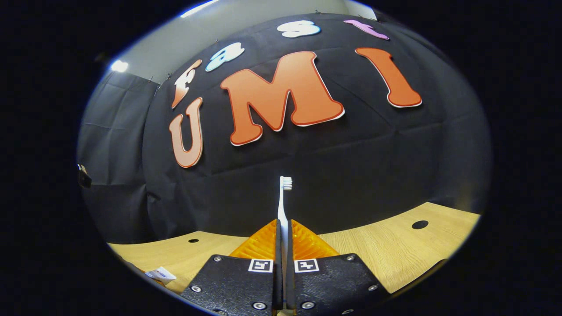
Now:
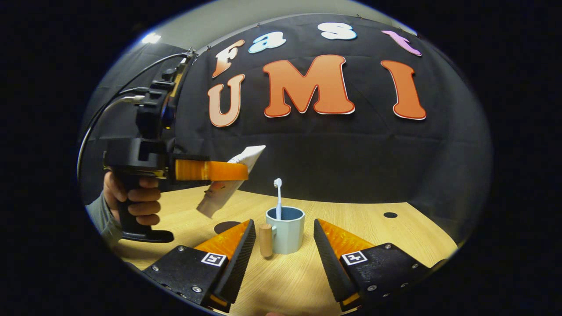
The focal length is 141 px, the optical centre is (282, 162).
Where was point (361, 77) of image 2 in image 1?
[339, 70]
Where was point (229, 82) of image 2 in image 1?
[187, 111]
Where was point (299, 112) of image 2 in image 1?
[274, 131]
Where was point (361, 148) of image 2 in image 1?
[366, 158]
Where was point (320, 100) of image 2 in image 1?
[297, 108]
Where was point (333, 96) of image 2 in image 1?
[313, 100]
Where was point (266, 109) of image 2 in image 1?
[232, 136]
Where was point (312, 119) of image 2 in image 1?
[293, 136]
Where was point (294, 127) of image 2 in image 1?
[273, 152]
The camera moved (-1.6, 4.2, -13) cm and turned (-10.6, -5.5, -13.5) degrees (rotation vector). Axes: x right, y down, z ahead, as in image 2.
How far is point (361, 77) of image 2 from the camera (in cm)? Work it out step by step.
Match in image 1: (339, 70)
Lens distortion: too large to triangulate
Estimated depth ≈ 35.9 cm
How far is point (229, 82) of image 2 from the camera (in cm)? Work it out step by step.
Match in image 1: (187, 111)
Lens distortion: too large to triangulate
Estimated depth ≈ 57.2 cm
